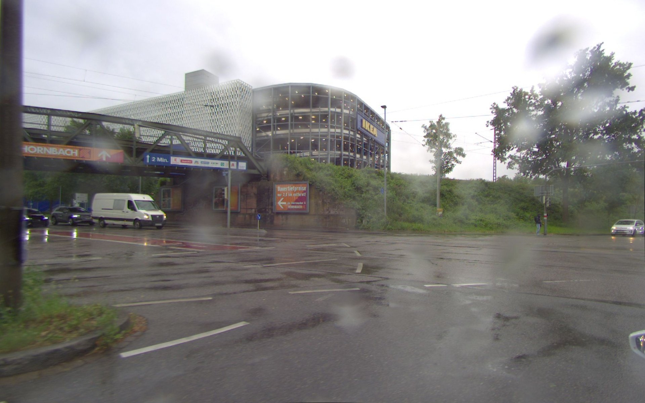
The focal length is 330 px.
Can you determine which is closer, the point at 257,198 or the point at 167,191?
the point at 257,198

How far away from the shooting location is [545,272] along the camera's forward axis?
814cm

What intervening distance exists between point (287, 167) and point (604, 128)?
38094mm

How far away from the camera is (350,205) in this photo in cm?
2918

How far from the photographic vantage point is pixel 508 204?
4178 cm

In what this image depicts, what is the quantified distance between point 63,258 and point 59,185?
59419 mm

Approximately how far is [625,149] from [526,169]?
11114mm

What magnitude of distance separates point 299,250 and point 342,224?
16.0 ft

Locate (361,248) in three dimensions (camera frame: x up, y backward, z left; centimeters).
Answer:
(-165, -1267, -139)

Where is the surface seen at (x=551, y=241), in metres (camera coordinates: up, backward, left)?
(-1.86, -17.10, -11.72)

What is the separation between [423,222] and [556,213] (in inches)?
1122

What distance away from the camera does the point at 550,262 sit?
388 inches

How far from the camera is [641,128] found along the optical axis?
121 ft

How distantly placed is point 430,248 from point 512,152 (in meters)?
42.9

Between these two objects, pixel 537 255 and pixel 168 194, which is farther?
pixel 168 194

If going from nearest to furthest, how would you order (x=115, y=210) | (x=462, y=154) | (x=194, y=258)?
(x=194, y=258) → (x=115, y=210) → (x=462, y=154)

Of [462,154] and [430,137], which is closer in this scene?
[462,154]

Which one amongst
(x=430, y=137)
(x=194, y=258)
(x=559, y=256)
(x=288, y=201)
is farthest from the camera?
(x=430, y=137)

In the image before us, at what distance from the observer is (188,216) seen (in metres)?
37.6

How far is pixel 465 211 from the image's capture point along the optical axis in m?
31.4

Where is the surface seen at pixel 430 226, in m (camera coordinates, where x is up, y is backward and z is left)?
(-1.80, -27.63, -8.83)

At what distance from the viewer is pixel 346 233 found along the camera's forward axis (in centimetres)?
2912

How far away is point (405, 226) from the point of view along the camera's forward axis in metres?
27.5
